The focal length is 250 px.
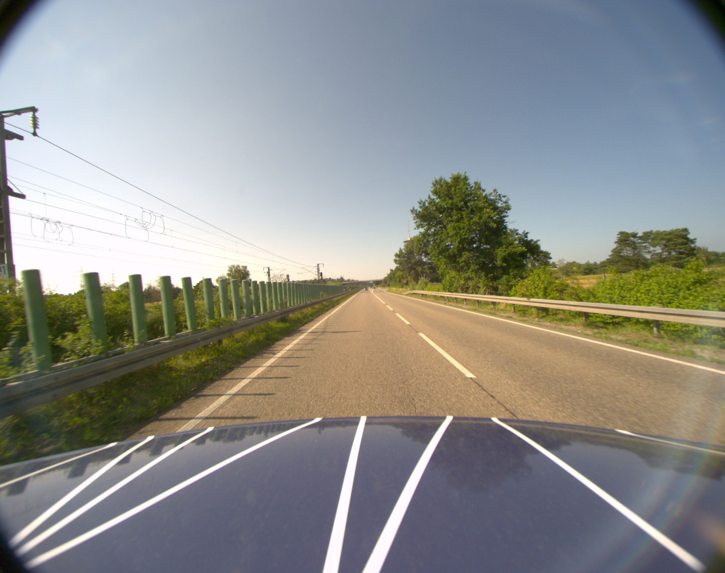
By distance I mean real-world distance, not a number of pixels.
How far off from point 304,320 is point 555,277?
41.2 ft

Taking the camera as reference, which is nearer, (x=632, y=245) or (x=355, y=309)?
(x=355, y=309)

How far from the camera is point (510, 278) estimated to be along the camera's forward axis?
18625mm

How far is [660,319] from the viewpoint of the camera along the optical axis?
5907 mm

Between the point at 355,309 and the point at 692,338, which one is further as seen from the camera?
the point at 355,309

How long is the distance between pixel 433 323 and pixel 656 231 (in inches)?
3886

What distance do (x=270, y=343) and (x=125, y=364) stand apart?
12.3 ft

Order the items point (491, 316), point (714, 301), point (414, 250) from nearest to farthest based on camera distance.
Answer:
point (714, 301)
point (491, 316)
point (414, 250)

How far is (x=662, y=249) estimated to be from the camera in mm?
66006

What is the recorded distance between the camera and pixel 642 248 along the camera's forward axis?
69.3 meters

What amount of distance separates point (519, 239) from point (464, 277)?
5723 mm

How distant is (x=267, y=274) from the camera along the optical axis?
6601 cm

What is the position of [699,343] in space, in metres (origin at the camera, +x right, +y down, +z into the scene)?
(8.40, 1.34, 6.36)

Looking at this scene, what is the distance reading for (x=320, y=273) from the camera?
68.7m

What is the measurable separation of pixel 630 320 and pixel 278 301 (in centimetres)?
1185

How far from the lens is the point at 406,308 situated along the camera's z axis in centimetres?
1784

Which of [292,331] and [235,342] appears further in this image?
[292,331]

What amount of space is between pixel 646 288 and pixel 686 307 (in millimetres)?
1352

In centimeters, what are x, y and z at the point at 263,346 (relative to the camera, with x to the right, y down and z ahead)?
(-278, 158, 705)

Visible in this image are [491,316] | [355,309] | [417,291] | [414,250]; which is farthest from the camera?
[414,250]

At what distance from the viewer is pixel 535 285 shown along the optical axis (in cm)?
1357

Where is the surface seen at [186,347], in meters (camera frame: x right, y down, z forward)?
(-3.45, 1.13, 4.97)

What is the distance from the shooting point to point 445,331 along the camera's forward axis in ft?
29.0
